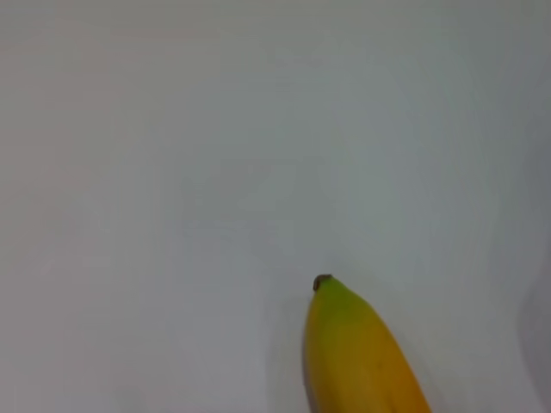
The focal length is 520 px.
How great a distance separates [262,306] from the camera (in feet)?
0.72

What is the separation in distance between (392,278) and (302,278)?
0.04 meters

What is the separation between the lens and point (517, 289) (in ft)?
0.73

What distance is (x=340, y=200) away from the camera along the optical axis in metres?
0.25

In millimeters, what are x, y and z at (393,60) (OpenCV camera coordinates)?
(69, -82, 292)

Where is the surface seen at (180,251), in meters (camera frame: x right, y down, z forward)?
(-0.040, 0.019, 0.233)

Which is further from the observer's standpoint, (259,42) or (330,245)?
(259,42)

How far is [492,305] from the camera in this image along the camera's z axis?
0.22m

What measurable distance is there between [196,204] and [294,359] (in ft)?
0.28

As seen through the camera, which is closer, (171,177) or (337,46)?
(171,177)

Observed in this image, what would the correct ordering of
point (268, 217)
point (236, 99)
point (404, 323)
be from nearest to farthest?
1. point (404, 323)
2. point (268, 217)
3. point (236, 99)

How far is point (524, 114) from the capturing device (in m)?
0.27

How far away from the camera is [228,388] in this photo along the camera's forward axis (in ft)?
0.66

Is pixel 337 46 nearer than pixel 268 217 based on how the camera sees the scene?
No

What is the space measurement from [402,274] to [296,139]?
8.6 cm

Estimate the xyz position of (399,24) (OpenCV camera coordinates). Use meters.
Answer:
(0.076, -0.107, 0.307)

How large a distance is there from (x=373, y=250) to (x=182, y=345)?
0.09 meters

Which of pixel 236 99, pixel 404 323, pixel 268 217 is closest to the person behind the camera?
pixel 404 323

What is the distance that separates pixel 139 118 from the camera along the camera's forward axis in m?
0.27

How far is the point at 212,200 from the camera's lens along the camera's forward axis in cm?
24.7

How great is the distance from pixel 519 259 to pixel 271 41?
0.17 metres

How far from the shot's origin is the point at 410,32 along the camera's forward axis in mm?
304

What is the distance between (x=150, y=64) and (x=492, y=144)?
185mm
